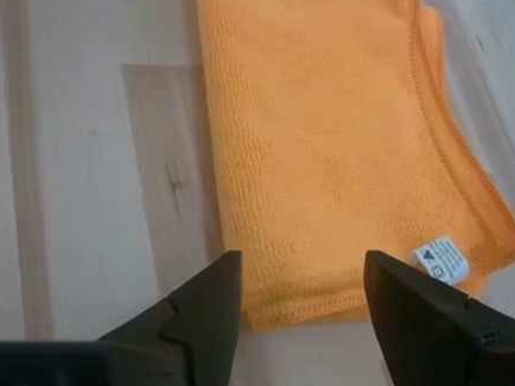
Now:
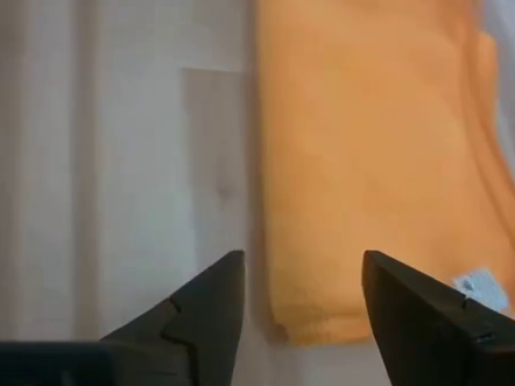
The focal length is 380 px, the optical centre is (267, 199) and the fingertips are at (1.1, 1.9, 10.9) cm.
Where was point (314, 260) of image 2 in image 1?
[271, 244]
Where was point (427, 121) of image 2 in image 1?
[379, 98]
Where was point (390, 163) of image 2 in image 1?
[345, 142]
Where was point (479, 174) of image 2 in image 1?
[435, 146]
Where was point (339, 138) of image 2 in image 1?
[290, 122]
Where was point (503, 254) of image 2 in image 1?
[463, 222]
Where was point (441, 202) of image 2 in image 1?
[398, 175]
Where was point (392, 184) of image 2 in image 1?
[347, 162]
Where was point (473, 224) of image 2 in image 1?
[432, 193]
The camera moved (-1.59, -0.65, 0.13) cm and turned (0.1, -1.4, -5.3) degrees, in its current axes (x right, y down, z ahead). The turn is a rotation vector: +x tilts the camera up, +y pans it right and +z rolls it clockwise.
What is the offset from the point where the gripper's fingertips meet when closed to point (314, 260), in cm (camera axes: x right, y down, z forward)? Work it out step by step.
In image 1: (271, 244)
Lens distortion: small
Corrected for the turn = (271, 244) rotated by (-0.1, 1.4, 5.3) degrees = (276, 245)
Shift in x = 276 − 314 = -38 px
Pixels from centre = 276 − 267 = 9 px
Depth = (focal length × move right − pixels from centre × move ahead) / shift = (380 × (-1.59) − 9 × 0.13) / (-38) = (-604.2 − 1.17) / (-38) = -605.37 / (-38) = 15.9 cm
Right of the camera = (x − centre x) × depth / focal length = (314 − 267) × 15.9 / 380 = 2.0 cm
Down from the camera = (y − centre y) × depth / focal length = (260 − 199) × 15.9 / 380 = 2.6 cm
Offset = (right, down, depth) − fingertips = (2.0, 2.6, 15.9) − (1.1, 1.9, 10.9) = (0.9, 0.7, 5.0) cm
Between the fingers? no
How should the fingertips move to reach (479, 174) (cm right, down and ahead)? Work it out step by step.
In image 1: (435, 146)
Lens distortion: small
Corrected for the turn = (435, 146) rotated by (-0.1, 1.4, 5.3) degrees = (450, 162)
Shift in x = 450 − 479 = -29 px
Pixels from centre = 450 − 267 = 183 px
Depth = (focal length × move right − pixels from centre × move ahead) / shift = (380 × (-1.59) − 183 × 0.13) / (-29) = (-604.2 − 23.79) / (-29) = -627.99 / (-29) = 21.7 cm
Right of the camera = (x − centre x) × depth / focal length = (479 − 267) × 21.7 / 380 = 12.1 cm
Down from the camera = (y − centre y) × depth / focal length = (174 − 199) × 21.7 / 380 = -1.4 cm
Offset = (right, down, depth) − fingertips = (12.1, -1.4, 21.7) − (1.1, 1.9, 10.9) = (11.0, -3.3, 10.8) cm
Between the fingers? no
